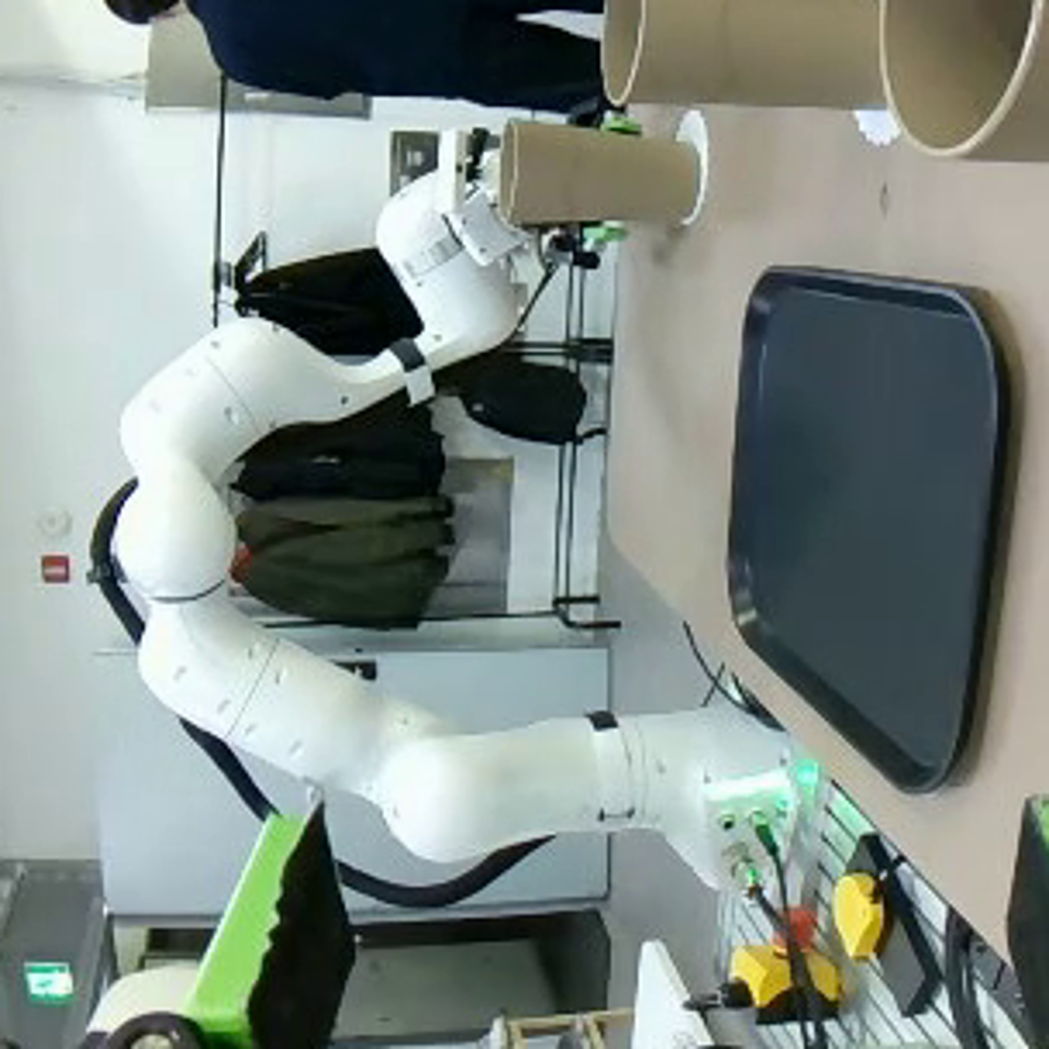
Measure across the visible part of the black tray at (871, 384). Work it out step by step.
True size ≈ 26.7 cm
Edge pixels: (853, 744), (880, 282)
Apparent size = √((880 - 853)² + (744 - 282)²) = 463 px
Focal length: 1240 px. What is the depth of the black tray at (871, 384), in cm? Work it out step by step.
Distance from the camera = focal length · true size / apparent size = 1240 · 26.7 / 463 = 71.5 cm
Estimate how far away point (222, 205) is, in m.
4.094
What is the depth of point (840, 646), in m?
0.755
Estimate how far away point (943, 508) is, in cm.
62.5
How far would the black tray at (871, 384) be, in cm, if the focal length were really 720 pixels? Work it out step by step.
Distance from the camera = focal length · true size / apparent size = 720 · 26.7 / 463 = 41.5 cm
